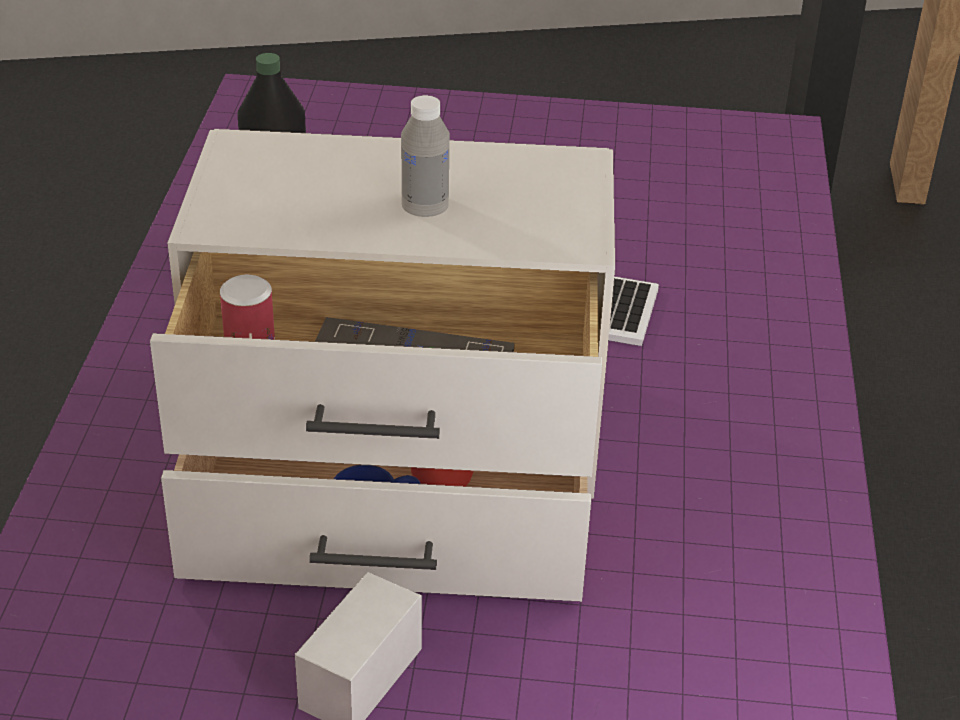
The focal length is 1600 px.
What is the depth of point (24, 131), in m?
3.707
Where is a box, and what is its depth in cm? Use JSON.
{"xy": [359, 650], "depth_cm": 156.2}
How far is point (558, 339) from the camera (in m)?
1.818
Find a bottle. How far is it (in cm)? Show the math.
Position in the image: (425, 160)
Opposite edges: (425, 96), (425, 216)
Apparent size = 216 − 96 = 120 px
True size ≈ 13.1 cm
Depth = focal length × true size ÷ apparent size = 1600 × 13.1 ÷ 120 = 174.7 cm
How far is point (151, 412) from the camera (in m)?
1.965
